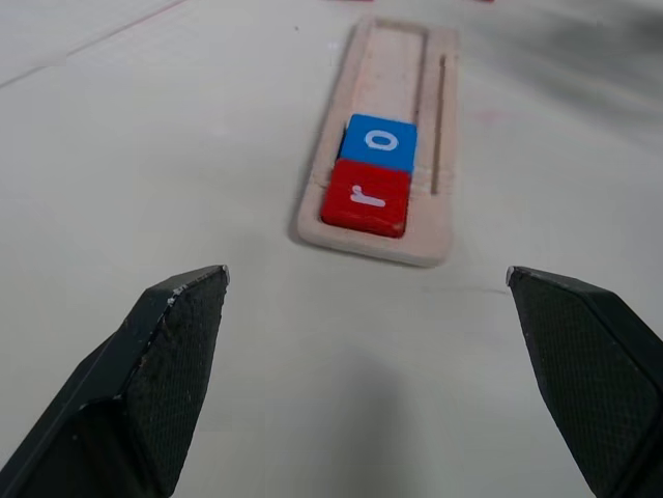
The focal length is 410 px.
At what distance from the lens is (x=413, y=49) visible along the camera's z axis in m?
0.225

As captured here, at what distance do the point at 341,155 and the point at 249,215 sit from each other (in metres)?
0.047

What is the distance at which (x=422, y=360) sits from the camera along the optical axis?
0.127m

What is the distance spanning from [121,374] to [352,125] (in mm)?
148

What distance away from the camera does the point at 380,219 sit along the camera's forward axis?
15.3 centimetres

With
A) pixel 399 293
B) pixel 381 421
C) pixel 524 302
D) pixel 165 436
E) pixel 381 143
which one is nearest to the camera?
pixel 165 436

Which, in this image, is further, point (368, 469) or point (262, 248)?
point (262, 248)

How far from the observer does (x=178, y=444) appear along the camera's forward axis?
7.1 centimetres

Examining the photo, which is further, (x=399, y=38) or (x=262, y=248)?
(x=399, y=38)

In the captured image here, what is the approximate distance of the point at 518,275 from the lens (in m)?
0.097

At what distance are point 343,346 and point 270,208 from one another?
5.9 centimetres

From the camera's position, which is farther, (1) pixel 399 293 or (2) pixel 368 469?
(1) pixel 399 293

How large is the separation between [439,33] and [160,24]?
6.13 inches

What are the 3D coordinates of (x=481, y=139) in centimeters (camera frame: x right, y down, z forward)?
(6.9, -5.1, 18.6)

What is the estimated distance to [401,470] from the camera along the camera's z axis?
109 mm

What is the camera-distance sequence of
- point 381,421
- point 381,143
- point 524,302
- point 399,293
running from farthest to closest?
point 381,143 > point 399,293 > point 381,421 > point 524,302

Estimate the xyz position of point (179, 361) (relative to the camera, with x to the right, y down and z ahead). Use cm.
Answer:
(-2.7, 1.9, 7.2)

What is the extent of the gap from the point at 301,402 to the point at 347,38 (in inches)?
7.58

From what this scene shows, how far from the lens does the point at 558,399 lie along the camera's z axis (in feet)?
0.262

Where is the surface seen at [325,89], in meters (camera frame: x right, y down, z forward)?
(-0.002, -0.078, 0.196)

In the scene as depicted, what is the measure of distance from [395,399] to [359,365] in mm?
14

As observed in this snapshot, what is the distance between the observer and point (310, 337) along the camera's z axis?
0.127m

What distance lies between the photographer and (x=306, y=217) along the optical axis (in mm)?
153
